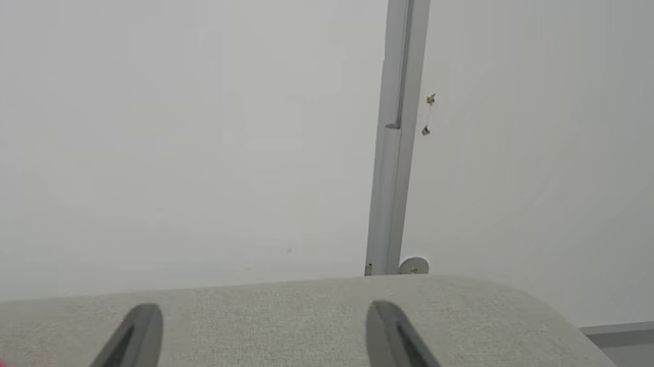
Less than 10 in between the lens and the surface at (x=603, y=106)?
no
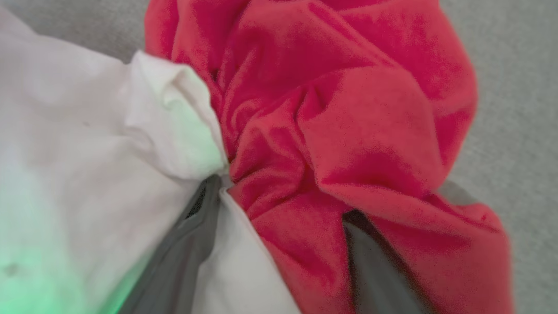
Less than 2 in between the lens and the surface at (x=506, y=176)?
no
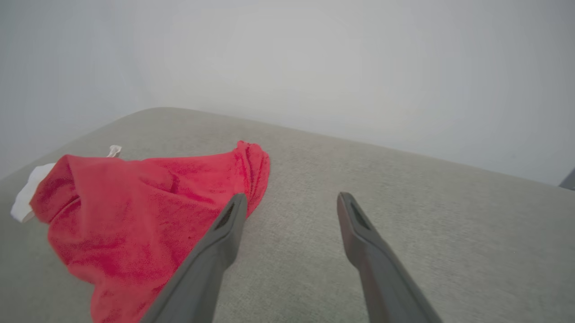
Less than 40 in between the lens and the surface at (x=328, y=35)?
yes
